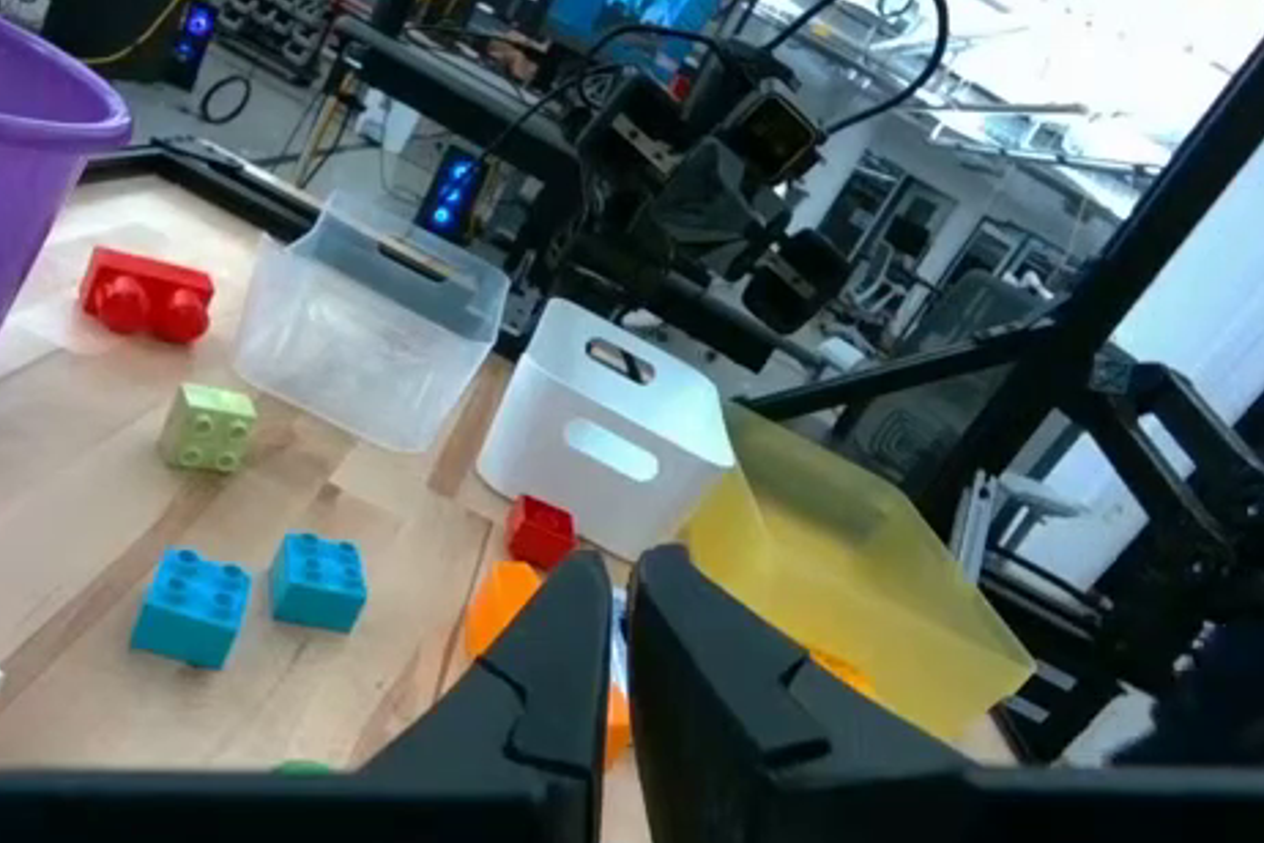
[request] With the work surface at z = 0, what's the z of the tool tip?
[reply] 6.9 in.
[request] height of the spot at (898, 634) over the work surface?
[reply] 1.7 in.
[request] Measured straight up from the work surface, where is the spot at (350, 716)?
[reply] 0.0 in.
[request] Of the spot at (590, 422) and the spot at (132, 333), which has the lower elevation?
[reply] The spot at (132, 333).
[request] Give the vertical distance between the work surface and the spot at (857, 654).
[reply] 0.9 in.
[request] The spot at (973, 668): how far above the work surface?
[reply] 1.7 in.
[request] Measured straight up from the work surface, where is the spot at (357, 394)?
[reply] 0.7 in.
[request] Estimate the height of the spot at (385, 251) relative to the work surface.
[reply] 1.8 in.
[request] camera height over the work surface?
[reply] 8.9 in.
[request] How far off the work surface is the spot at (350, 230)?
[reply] 2.0 in.
